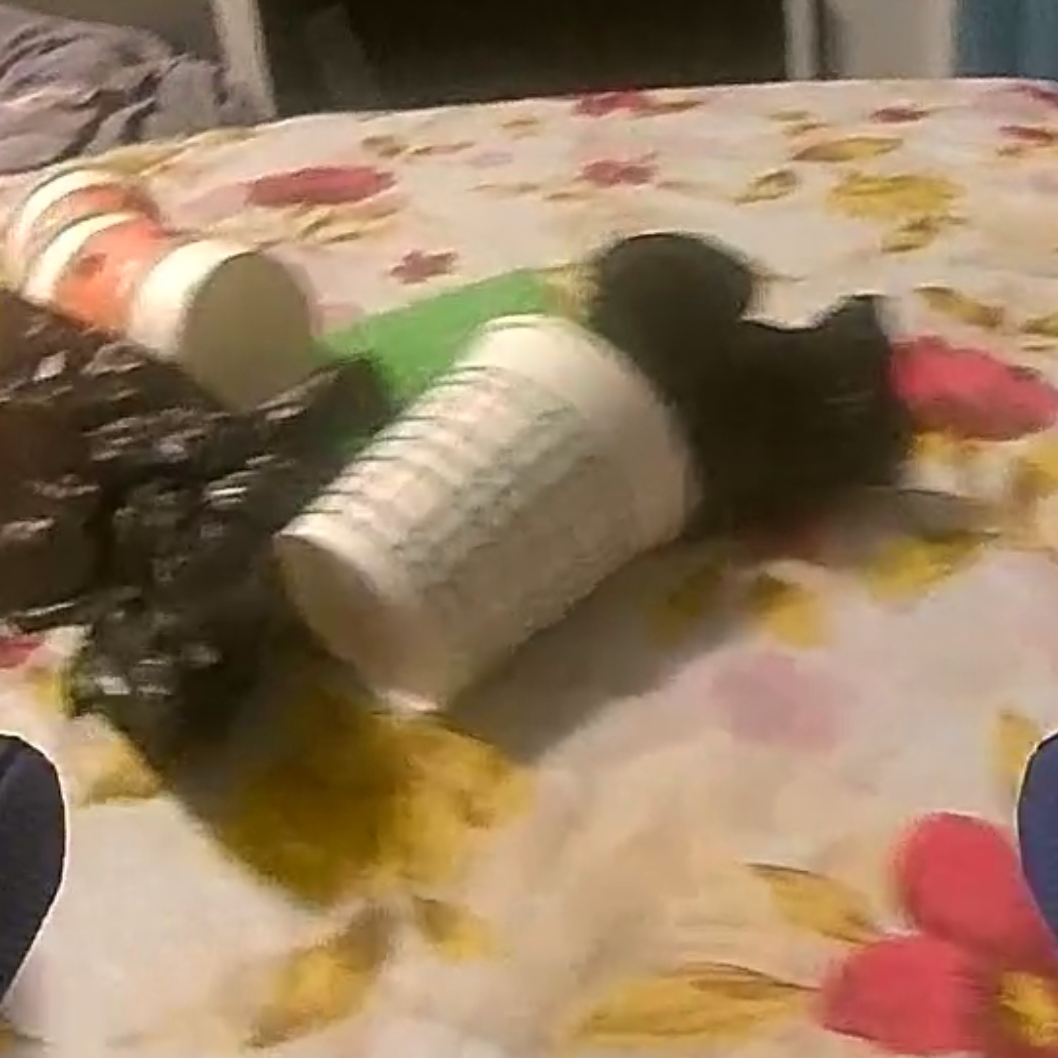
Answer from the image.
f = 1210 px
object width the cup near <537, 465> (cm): 5.8
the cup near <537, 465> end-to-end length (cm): 9.3
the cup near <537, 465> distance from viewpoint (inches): 10.4
